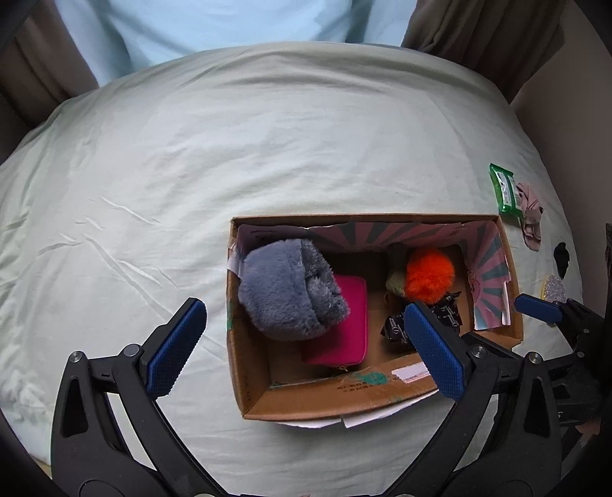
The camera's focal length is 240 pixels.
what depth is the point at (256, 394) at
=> roughly 0.178 metres
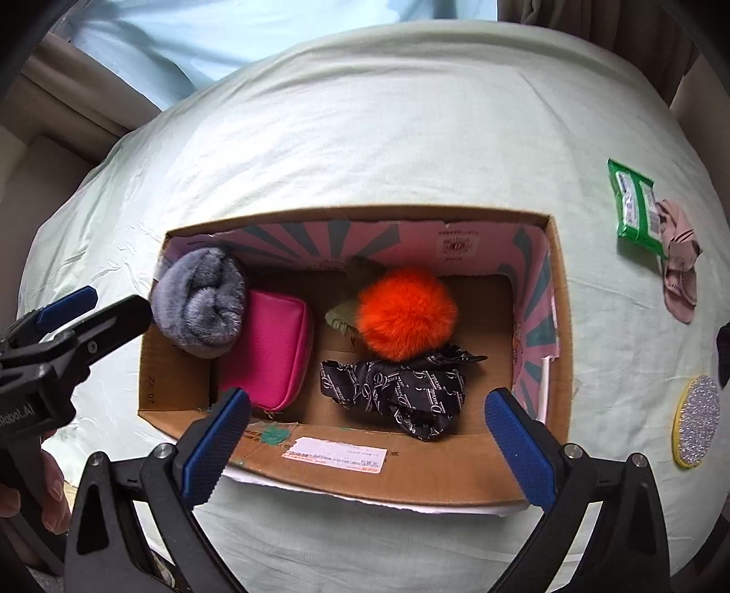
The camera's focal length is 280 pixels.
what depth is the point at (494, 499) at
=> roughly 0.110 metres
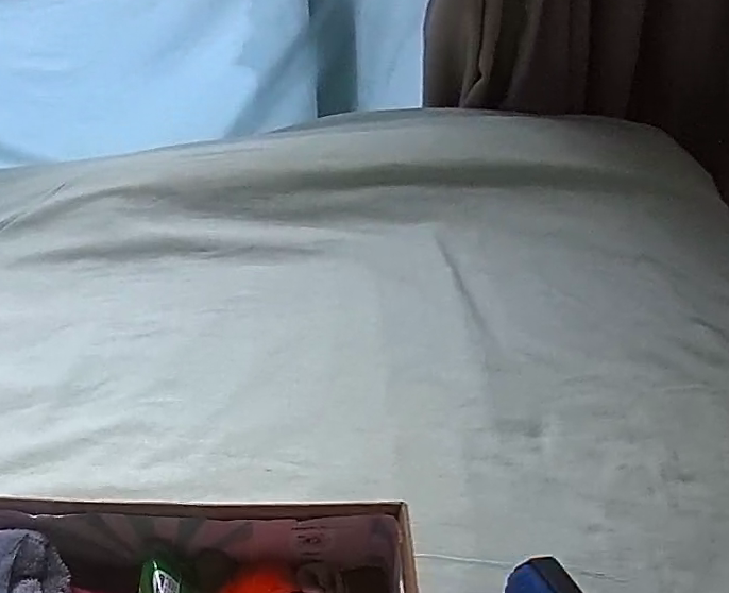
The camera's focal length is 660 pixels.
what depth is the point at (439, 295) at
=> roughly 0.651 metres
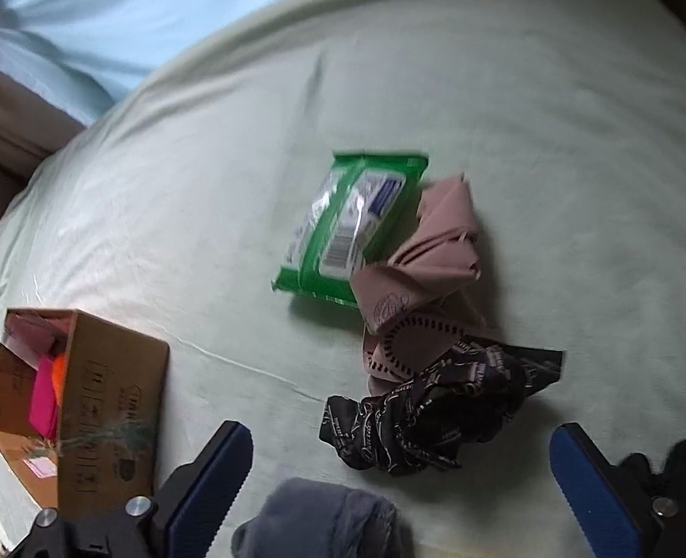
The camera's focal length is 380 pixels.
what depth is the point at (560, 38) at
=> roughly 0.253 metres
